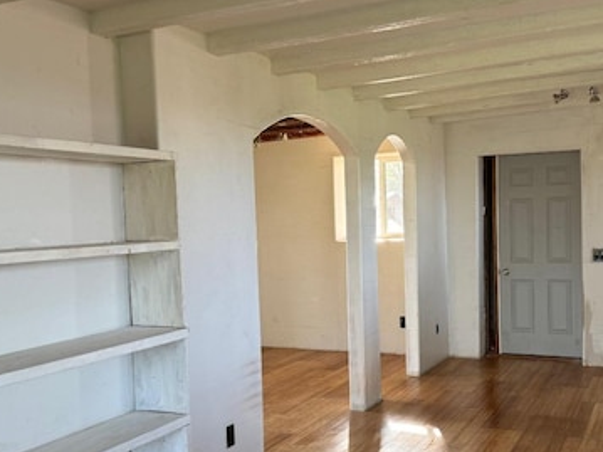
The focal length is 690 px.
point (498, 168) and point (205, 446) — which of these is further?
point (498, 168)

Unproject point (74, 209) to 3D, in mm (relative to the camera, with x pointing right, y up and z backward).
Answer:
(-976, 68, -3077)

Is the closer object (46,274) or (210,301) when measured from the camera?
(46,274)

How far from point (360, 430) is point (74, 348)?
2.58 metres

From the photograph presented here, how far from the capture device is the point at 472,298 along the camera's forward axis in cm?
699

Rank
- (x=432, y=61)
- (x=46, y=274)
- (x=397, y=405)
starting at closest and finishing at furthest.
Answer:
(x=46, y=274) → (x=432, y=61) → (x=397, y=405)

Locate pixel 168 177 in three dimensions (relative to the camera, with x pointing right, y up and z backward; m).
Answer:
(-0.59, 0.21, -3.16)

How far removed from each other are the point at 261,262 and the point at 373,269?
2.96 meters

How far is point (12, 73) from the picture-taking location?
114 inches

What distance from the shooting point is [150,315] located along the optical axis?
3249mm

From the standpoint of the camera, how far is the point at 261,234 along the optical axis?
8.22 meters

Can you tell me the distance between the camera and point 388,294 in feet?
24.7

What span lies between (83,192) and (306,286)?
4989 millimetres

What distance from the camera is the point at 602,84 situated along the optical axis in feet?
16.9

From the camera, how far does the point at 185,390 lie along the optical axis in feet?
10.4

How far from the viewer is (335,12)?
10.6 feet

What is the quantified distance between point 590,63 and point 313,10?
1.90m

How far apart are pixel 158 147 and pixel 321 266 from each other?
469cm

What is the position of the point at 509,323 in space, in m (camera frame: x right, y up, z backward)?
(2.19, -1.02, -7.08)

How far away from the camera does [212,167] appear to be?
3.65 m

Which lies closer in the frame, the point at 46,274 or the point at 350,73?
the point at 46,274

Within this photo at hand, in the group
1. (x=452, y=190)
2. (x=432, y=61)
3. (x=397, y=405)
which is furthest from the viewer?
(x=452, y=190)

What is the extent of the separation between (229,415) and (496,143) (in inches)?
167
